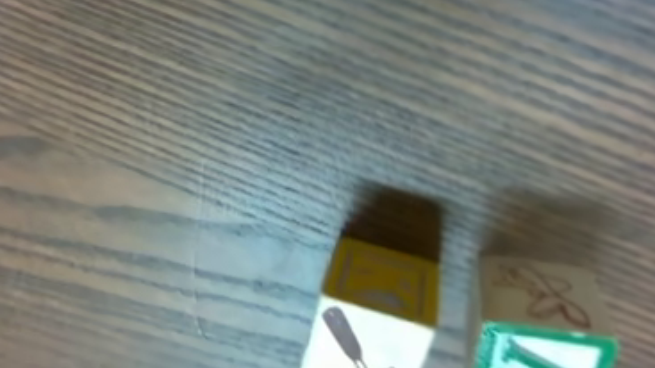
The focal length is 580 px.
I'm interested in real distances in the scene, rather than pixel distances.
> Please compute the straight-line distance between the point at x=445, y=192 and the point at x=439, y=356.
2.2 inches
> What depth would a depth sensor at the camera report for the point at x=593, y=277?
6.1 inches
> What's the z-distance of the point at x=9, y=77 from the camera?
6.6 inches
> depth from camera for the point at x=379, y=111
5.9 inches
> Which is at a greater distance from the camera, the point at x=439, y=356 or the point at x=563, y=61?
the point at x=439, y=356
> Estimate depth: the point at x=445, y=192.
6.2 inches
